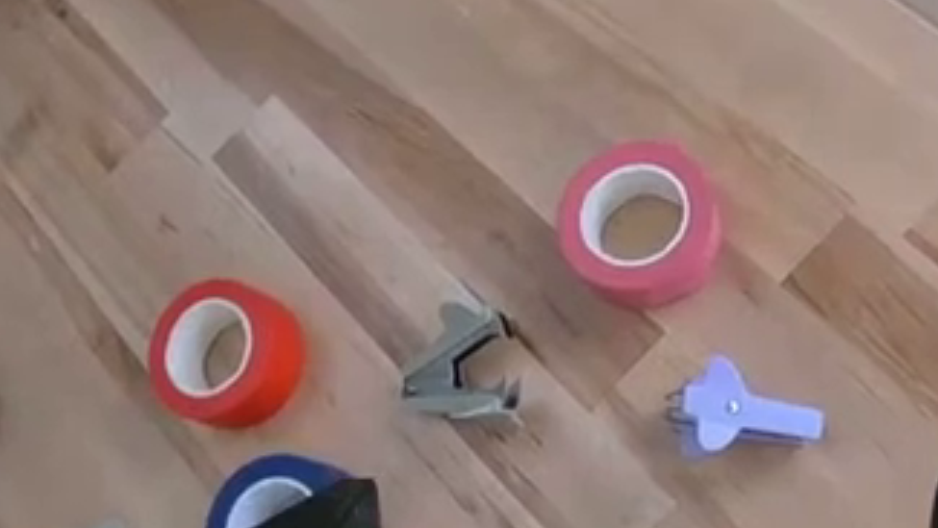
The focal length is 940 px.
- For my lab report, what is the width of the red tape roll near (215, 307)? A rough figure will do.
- About 7 cm
